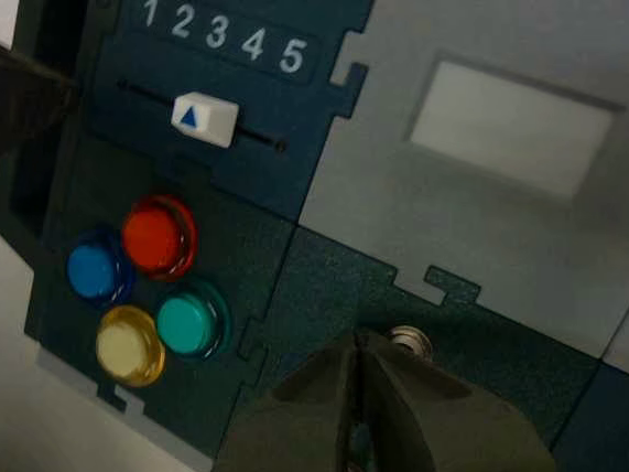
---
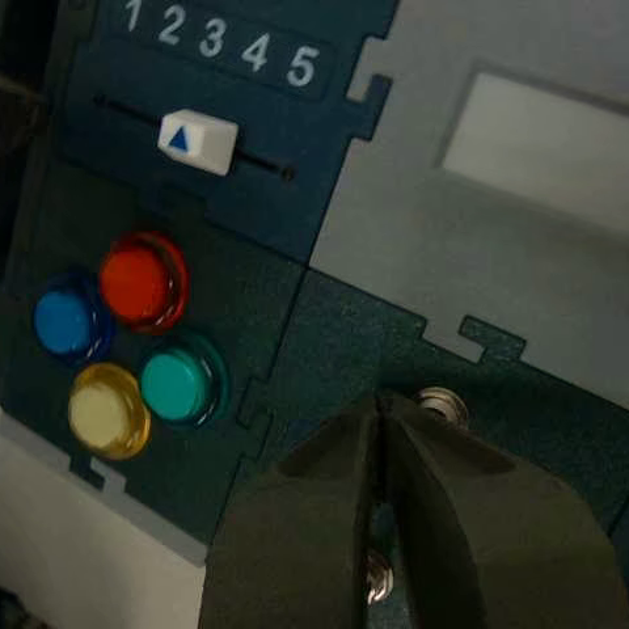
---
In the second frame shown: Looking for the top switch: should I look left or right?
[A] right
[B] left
B
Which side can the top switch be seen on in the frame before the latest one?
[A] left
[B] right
A
